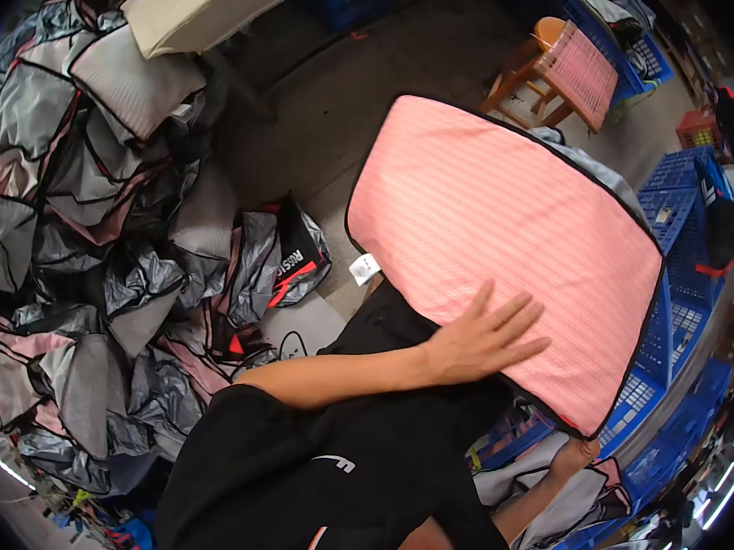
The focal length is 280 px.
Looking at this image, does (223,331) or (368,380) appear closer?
(368,380)

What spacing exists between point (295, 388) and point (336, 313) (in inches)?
31.10

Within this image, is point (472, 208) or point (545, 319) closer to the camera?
point (545, 319)

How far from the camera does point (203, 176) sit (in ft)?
2.58

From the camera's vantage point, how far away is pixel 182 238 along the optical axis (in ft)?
2.38

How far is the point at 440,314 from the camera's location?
0.39m

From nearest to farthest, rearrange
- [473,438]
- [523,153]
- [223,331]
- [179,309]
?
[523,153] < [473,438] < [179,309] < [223,331]

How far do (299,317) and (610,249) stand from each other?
1.06 metres

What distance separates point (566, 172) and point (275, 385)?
0.53 m

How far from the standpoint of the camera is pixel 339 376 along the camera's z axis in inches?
13.42

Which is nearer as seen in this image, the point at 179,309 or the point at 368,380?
the point at 368,380

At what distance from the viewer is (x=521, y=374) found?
322mm

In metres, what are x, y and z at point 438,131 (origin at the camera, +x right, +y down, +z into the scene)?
(0.122, -0.243, 0.422)

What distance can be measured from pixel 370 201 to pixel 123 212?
66.0cm

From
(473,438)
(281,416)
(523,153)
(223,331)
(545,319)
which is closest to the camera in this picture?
(281,416)

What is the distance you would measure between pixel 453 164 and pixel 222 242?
73.7cm

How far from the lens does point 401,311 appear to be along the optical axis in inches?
17.21

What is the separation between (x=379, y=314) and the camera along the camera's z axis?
46.3 centimetres

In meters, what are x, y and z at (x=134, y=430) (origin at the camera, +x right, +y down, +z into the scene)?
(-0.821, 0.562, 0.622)

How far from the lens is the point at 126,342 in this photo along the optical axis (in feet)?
1.97

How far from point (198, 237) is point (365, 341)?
25.48 inches

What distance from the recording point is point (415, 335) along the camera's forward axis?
1.324 feet

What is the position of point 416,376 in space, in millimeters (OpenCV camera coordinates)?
(62, 128, 335)
